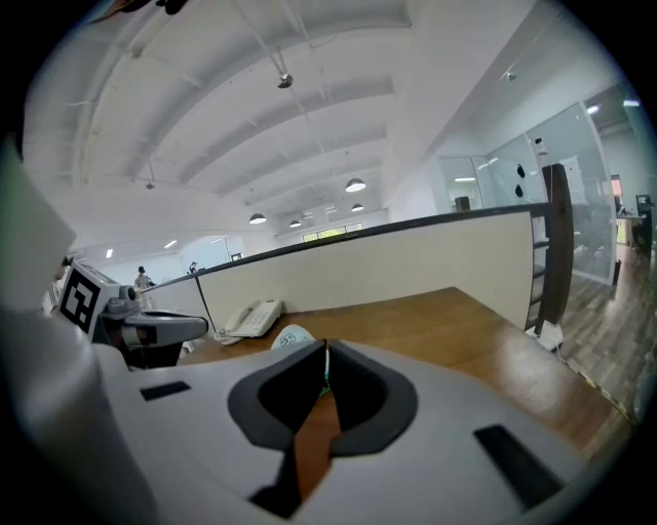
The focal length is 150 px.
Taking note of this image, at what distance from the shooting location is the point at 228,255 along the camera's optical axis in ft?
15.14

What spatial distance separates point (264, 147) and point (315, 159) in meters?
1.43

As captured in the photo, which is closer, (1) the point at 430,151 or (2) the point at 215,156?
(1) the point at 430,151

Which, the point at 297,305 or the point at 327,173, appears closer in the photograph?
the point at 297,305

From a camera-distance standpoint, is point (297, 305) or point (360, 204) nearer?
point (297, 305)

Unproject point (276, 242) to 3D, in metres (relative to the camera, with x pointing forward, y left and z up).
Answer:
(5.487, 1.960, 0.743)

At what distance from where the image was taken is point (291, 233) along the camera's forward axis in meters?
5.53

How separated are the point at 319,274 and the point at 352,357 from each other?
1.703 ft

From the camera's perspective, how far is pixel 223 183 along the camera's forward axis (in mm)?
3579

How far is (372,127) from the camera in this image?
9.932 ft

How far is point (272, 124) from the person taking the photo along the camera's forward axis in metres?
2.41

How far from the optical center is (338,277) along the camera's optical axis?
0.59 m

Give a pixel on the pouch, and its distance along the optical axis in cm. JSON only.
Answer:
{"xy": [293, 337], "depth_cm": 32.2}

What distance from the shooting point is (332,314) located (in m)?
0.56

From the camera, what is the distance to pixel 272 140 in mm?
2858

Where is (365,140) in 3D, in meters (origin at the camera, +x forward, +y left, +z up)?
(3.436, -0.952, 3.237)

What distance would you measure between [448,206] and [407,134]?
173.3 centimetres

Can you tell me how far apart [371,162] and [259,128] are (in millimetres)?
3412
